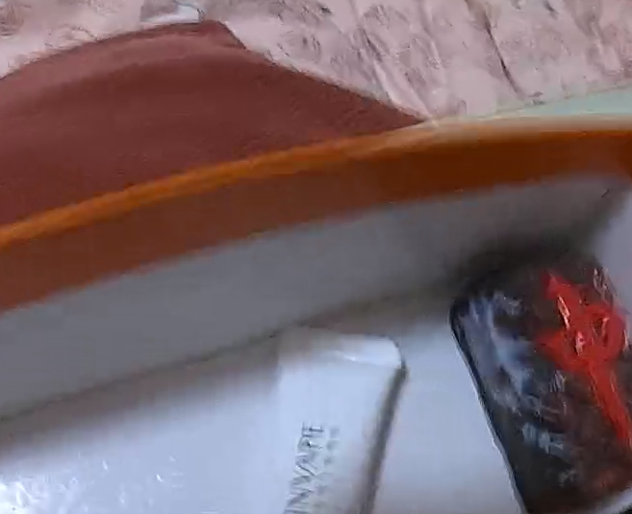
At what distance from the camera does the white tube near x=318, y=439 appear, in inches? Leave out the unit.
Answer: 5.0
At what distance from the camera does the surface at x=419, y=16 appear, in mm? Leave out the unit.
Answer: 487
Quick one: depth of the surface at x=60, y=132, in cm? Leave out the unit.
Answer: 17.7
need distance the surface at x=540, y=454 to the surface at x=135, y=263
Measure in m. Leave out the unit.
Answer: 0.092
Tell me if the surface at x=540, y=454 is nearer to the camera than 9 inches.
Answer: Yes
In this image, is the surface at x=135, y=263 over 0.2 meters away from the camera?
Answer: No
